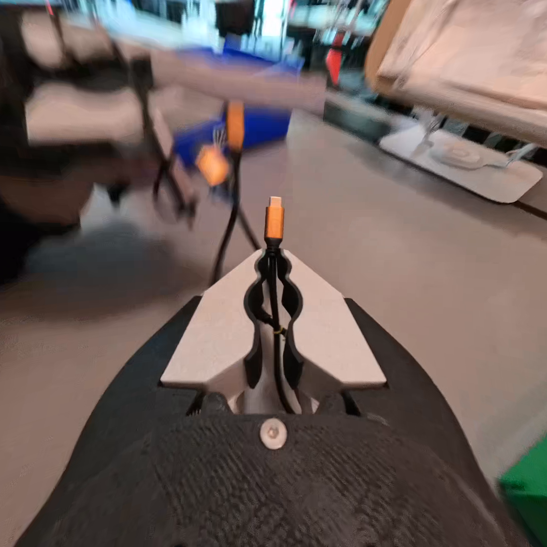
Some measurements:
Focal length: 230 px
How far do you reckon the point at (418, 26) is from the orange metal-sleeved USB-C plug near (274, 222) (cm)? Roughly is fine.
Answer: 36
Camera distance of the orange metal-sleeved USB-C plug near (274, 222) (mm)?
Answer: 141
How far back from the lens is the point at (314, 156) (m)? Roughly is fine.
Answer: 0.38
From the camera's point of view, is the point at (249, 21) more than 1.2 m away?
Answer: yes
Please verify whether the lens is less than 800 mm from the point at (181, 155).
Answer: yes
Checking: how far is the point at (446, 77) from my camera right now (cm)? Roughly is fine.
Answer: 28
